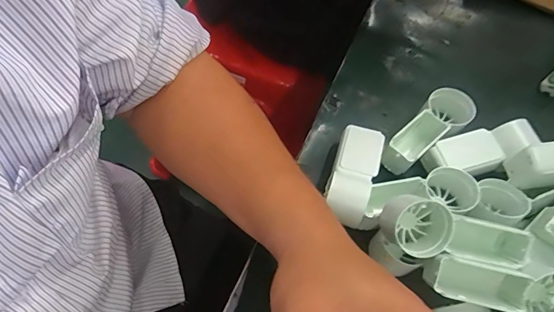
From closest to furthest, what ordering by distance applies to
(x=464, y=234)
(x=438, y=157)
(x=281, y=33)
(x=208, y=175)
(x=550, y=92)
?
(x=208, y=175) → (x=464, y=234) → (x=438, y=157) → (x=550, y=92) → (x=281, y=33)

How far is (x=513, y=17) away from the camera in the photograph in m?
0.522

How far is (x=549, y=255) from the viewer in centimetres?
34.5

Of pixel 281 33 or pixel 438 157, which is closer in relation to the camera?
pixel 438 157

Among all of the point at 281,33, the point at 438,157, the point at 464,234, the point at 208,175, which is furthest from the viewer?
the point at 281,33

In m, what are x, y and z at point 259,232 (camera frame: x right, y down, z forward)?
(-0.013, 0.050, 0.267)

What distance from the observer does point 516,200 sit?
365 millimetres

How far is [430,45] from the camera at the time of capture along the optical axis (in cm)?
49.1

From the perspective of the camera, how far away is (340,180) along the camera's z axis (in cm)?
33.8

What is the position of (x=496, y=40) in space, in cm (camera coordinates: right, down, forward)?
(23.3, -12.2, 50.8)

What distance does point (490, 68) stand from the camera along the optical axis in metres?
0.486

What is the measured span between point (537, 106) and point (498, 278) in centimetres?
23.3

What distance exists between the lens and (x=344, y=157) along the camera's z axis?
355mm

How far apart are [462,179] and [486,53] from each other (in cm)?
19.8

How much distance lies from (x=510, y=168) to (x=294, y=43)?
370mm

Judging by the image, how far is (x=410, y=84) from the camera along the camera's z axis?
0.445m

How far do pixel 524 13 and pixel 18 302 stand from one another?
22.79 inches

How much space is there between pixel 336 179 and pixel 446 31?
243mm

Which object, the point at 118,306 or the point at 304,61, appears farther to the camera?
the point at 304,61

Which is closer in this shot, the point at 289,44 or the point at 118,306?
the point at 118,306

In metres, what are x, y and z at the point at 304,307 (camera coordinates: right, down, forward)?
(0.012, 0.072, 0.192)

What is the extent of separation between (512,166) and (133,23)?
312mm

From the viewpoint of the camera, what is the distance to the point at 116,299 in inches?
13.44
